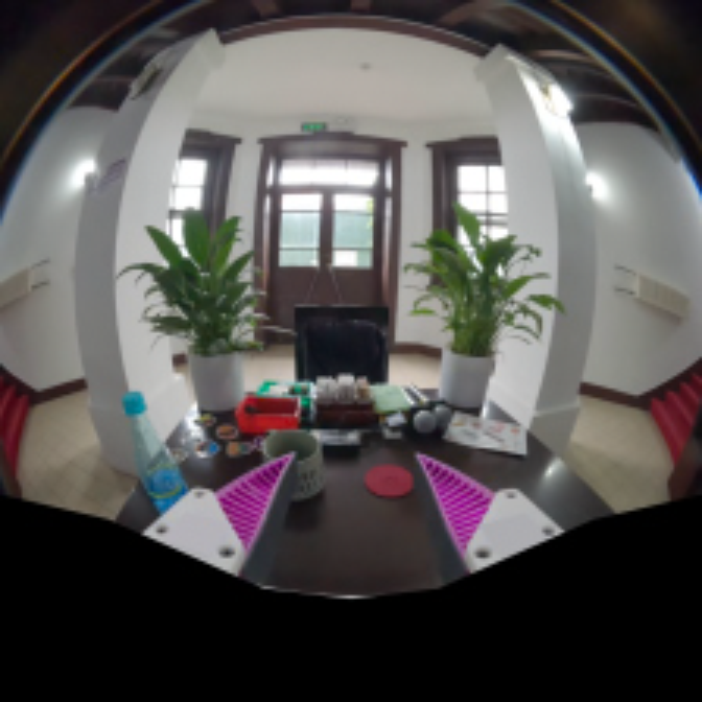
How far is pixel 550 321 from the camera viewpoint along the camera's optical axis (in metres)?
1.047

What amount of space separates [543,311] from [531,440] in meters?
0.844

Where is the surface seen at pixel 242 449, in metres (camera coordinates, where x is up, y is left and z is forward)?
(-0.210, 0.230, 0.514)

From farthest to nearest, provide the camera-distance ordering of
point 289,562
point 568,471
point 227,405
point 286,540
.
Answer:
point 227,405 → point 568,471 → point 286,540 → point 289,562

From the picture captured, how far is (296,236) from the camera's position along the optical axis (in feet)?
11.725

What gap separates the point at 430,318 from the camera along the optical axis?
11.906 ft

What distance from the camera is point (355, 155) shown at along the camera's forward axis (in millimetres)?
3226

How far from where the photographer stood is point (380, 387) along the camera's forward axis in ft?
2.464

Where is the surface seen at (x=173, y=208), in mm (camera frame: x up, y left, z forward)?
(1789, 2268, 2549)

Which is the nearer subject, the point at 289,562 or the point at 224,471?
the point at 289,562

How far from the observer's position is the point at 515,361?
131.5 cm

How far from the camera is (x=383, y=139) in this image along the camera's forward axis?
282.2cm

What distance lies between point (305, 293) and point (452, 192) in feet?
8.193

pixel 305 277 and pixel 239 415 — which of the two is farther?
pixel 305 277

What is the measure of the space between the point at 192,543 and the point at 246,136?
4236 millimetres

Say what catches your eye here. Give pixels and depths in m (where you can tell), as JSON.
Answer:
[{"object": "small red round coaster", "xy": [390, 481], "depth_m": 0.449}, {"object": "black chair", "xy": [340, 340], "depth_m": 1.141}, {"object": "dark table", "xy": [352, 540], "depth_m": 0.320}, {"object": "red box", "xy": [271, 412]}, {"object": "pale cup", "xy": [299, 474]}, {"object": "clear plastic water bottle", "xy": [148, 459]}]

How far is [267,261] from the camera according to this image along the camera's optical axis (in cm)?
353.0

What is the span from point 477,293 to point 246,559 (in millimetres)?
784
